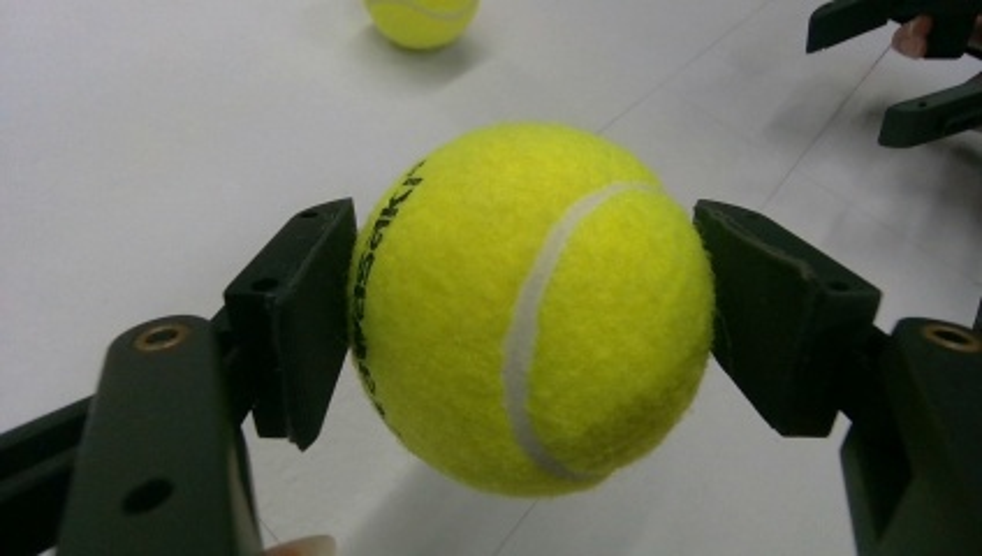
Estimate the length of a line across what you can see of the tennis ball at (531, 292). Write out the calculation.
True size: about 5.4 cm
Edge pixels: (531, 123), (531, 494)
Size in the image = 494 - 123 = 371 px
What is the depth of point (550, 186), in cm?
6.5
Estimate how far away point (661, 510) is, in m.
0.171
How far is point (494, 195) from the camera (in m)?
0.064
